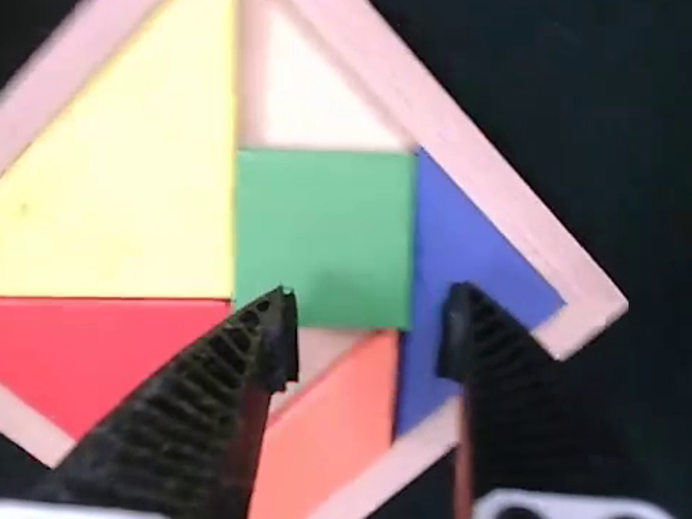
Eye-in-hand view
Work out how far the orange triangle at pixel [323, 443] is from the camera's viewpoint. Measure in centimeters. about 16.1 centimetres
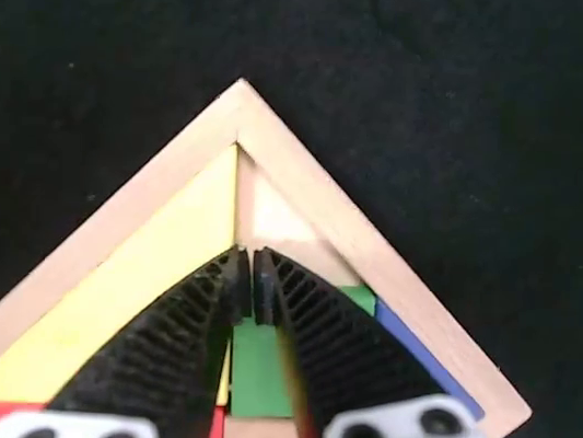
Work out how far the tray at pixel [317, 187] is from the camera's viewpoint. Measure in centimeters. about 12.5 centimetres
